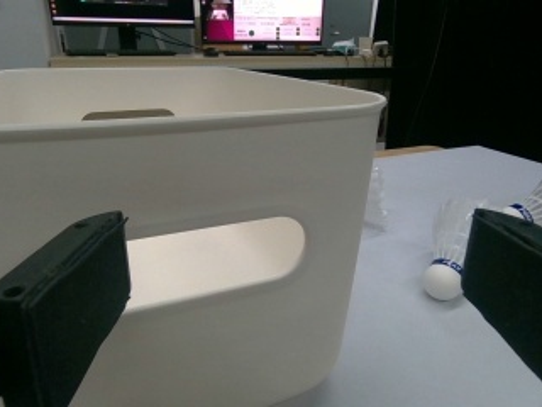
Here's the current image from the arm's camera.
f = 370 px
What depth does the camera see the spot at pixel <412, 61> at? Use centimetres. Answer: 148.6 cm
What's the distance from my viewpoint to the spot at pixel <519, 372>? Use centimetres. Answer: 21.0 cm
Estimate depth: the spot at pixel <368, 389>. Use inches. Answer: 7.7 in
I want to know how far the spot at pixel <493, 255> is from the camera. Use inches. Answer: 3.3 in
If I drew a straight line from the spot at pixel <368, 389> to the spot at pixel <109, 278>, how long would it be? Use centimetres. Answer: 16.8 cm
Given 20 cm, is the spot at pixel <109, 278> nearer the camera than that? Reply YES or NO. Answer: YES
